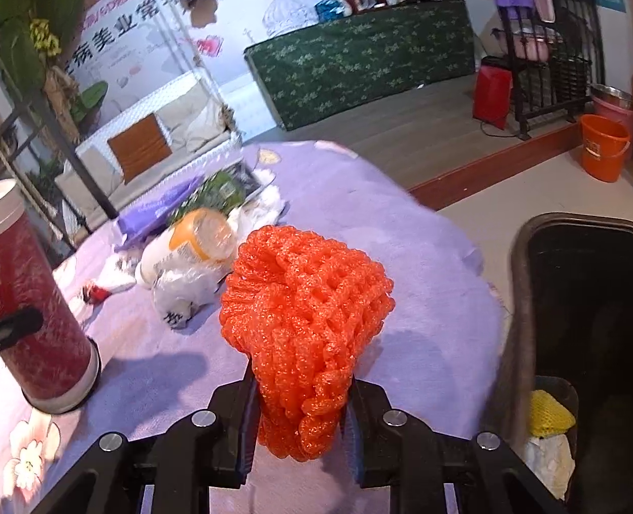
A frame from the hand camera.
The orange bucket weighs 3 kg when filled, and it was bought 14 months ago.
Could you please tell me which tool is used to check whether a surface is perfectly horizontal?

A spirit level

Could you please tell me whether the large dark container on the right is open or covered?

It is open at the top, with a few items visible inside.

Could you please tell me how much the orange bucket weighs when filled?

The orange bucket weighs 3 kg when filled.

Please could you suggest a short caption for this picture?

Gripper holding an orange-red mesh item

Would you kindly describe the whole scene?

A black two-fingered gripper holds a bright orange-red mesh item above a table covered with a purple cloth. A pinkish-red cylinder and a pile of packaging sit on the table, with a large dark container to the right. Behind them are a white seat with cushions, a raised floor and an orange bucket.

i need the depth for the surface at <428, 47>
In centimeters, please.

Roughly 198.3 centimetres from the viewpoint.

